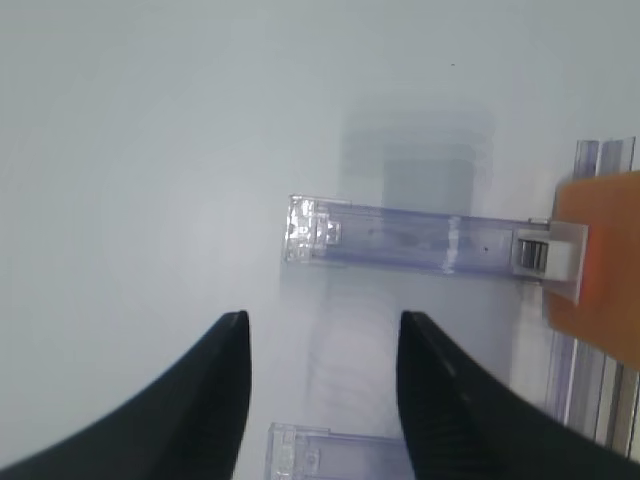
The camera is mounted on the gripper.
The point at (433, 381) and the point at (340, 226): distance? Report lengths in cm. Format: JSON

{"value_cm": 20.4}

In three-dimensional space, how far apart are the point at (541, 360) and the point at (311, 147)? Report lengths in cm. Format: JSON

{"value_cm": 18.6}

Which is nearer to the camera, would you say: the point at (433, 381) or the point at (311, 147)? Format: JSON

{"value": "point at (433, 381)"}

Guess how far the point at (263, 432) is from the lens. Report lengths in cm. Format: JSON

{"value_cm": 29.7}

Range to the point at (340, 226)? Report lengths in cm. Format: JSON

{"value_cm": 29.1}

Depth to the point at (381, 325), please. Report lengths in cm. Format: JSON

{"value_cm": 29.4}

